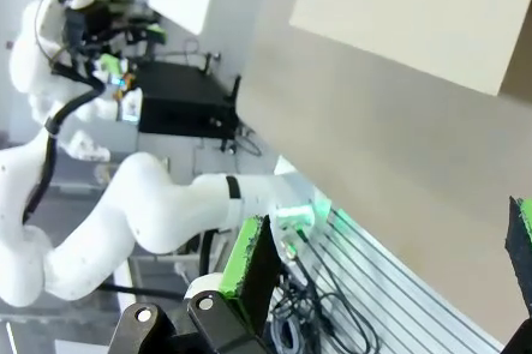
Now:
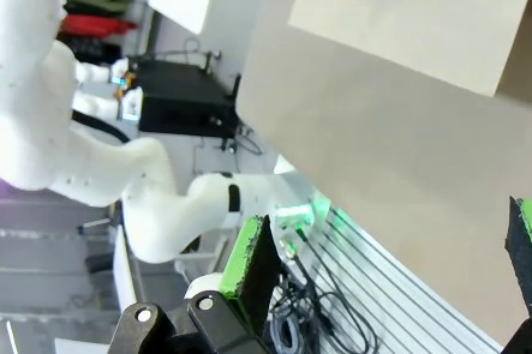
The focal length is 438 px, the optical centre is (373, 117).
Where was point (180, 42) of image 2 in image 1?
[180, 43]
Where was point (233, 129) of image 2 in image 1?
[233, 130]
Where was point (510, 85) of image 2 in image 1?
[513, 85]
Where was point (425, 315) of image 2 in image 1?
[427, 315]
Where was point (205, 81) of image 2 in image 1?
[205, 82]
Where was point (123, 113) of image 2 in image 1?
[122, 114]
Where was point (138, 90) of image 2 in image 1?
[138, 91]
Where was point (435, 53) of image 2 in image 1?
[437, 52]
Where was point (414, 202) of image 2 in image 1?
[416, 202]
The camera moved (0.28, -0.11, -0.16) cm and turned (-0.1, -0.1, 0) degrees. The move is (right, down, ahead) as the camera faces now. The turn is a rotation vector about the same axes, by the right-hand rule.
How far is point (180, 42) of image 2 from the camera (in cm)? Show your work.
Same point in image 1: (180, 43)
Lens distortion: too large to triangulate
Estimated depth ~ 435.0 cm
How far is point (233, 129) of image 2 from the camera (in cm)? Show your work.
Same point in image 1: (233, 130)
Lens distortion: small
Without the rotation = (233, 130) rotated by (0.1, 0.1, 0) degrees = (234, 129)
Disparity in x = 234 - 233 = 1 px, too small to triangulate
Estimated depth ~ 288.2 cm
